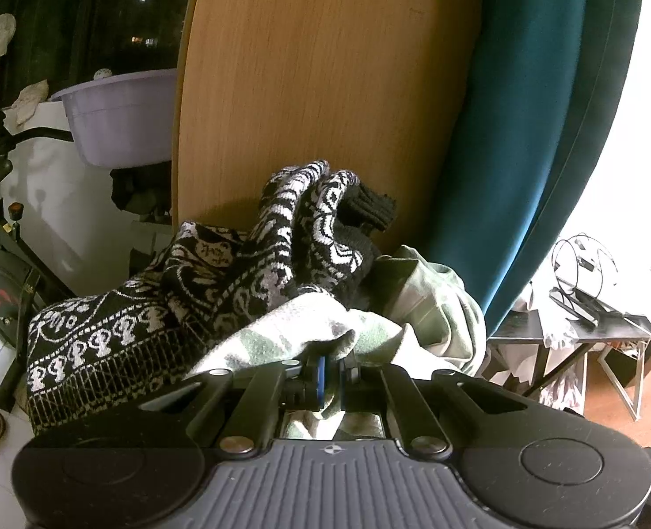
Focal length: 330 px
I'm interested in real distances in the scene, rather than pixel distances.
The point at (89, 76) and the point at (276, 365) sit about one hundred twenty-one centimetres from each other.
The camera sees the point at (566, 327) at a depth of fifty-two centimetres.
Comparing how far the point at (295, 353) and the point at (567, 164) are from the camera, the nearer is the point at (295, 353).
The real-world distance between the point at (329, 208) and the point at (272, 385) is approximately twelve centimetres.
The direct distance between the point at (567, 164) and the point at (566, 327) works out to forty-six centimetres.
Of the point at (272, 385) and the point at (89, 76), the one with the larger depth is the point at (89, 76).
Relative to the camera, the point at (276, 365) sits at a depth of ten centimetres.
